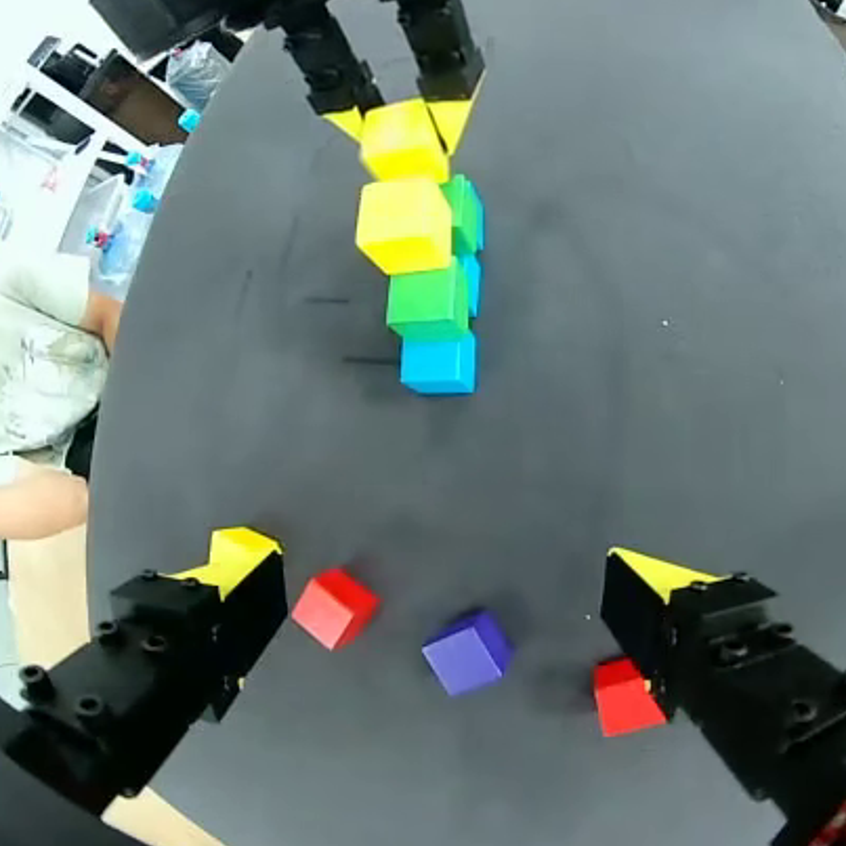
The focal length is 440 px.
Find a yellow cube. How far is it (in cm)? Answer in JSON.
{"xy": [402, 215], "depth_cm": 16.0}
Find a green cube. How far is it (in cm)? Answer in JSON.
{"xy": [429, 301], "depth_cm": 18.1}
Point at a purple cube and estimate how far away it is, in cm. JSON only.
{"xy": [471, 651], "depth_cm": 17.7}
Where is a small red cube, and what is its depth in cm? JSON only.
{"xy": [334, 605], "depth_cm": 20.2}
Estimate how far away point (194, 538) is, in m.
0.272
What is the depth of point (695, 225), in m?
0.207
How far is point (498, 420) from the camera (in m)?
0.223
